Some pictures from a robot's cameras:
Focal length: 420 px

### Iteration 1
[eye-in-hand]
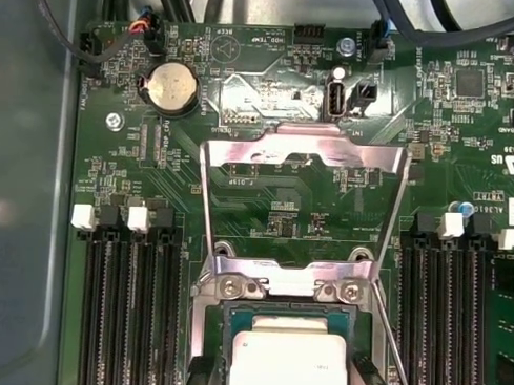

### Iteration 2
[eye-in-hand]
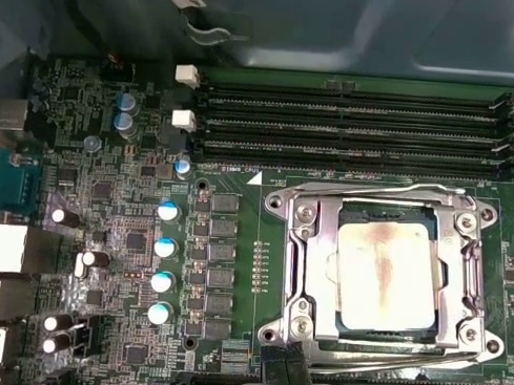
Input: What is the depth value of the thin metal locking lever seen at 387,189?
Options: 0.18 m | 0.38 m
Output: 0.18 m
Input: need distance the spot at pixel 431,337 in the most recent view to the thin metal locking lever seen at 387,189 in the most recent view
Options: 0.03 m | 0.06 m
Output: 0.06 m
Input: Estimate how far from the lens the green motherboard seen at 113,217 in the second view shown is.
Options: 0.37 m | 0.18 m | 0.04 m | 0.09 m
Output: 0.18 m
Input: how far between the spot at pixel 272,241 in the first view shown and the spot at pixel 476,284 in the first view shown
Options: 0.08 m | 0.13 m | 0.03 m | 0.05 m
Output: 0.08 m
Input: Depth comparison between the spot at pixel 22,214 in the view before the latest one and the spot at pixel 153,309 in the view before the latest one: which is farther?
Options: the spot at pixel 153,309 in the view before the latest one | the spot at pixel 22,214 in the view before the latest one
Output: the spot at pixel 153,309 in the view before the latest one
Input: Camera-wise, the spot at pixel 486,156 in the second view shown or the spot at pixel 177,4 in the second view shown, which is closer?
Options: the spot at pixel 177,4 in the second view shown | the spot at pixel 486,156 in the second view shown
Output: the spot at pixel 177,4 in the second view shown
